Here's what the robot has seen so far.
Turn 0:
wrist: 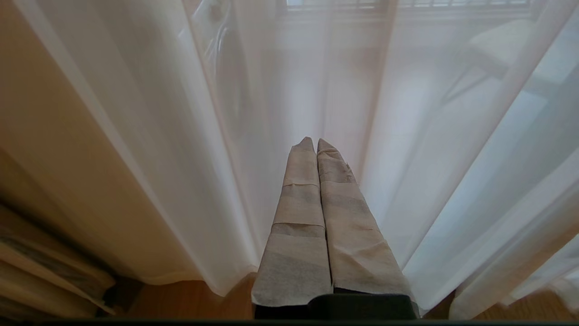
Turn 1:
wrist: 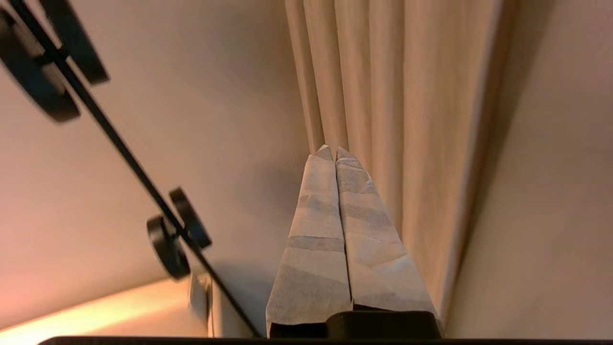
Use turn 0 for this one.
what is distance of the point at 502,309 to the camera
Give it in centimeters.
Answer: 105 cm from the camera.
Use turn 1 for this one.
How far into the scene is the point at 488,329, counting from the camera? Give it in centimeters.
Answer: The depth is 61 cm.
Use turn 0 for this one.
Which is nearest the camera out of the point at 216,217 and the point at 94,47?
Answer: Should be the point at 94,47.
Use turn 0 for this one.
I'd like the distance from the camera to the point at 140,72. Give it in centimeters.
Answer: The camera is 55 cm from the point at 140,72.
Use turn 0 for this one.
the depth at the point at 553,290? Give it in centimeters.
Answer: Maybe 107 cm.
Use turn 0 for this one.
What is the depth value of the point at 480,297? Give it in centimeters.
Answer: Close to 93 cm.
